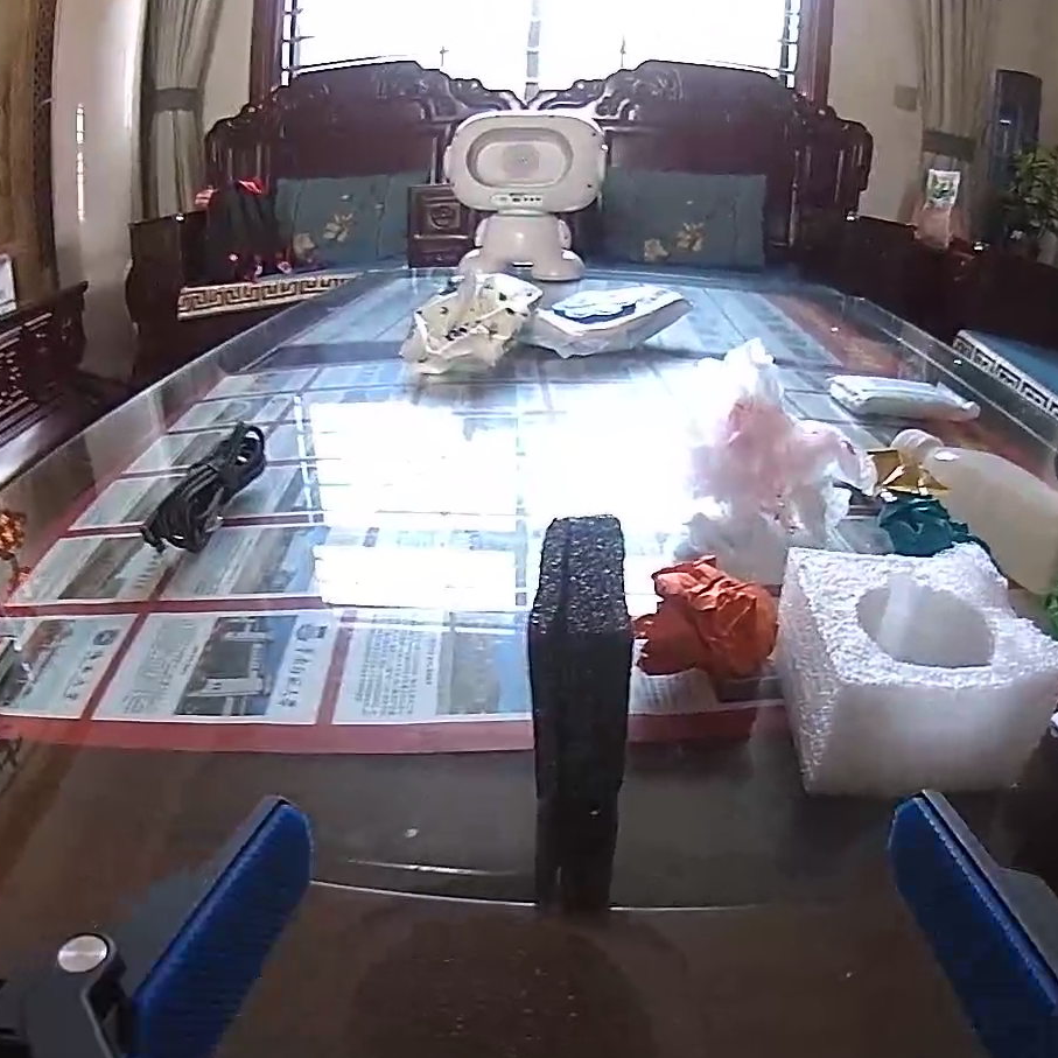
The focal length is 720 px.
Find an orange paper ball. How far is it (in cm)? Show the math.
Pixel: (707, 622)
Endpoints: (655, 613), (777, 629)
Size in pixels = sqrt((777 - 655)^2 + (629 - 613)^2) = 123 px
Actual size ≈ 4.6 cm
Distance = focal length * actual size / size in pixels = 720 * 4.6 / 123 = 26.9 cm
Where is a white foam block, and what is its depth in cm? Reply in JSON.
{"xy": [920, 680], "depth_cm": 20.2}
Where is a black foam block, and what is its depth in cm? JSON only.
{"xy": [582, 709], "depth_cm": 19.4}
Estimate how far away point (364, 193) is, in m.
1.927
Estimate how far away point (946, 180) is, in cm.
170.9
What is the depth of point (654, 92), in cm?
188.8
